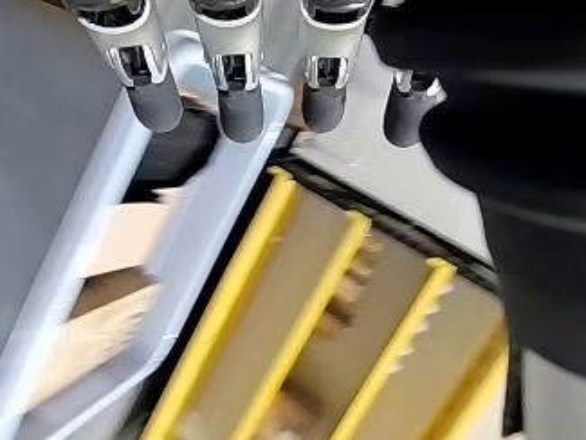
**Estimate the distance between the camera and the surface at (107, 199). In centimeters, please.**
47

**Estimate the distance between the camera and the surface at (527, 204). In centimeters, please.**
6

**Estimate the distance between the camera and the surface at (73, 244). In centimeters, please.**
47

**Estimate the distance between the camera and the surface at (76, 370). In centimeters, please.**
69

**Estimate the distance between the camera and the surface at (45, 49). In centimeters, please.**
53

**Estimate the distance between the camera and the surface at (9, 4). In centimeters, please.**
54

